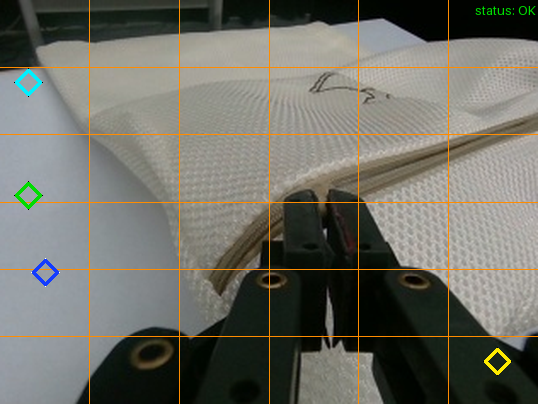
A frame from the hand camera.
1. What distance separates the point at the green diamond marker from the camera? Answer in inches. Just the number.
9.6
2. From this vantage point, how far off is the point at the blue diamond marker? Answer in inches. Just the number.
8.3
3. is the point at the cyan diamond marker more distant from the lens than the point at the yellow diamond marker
Yes.
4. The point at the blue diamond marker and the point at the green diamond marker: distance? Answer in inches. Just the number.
2.5
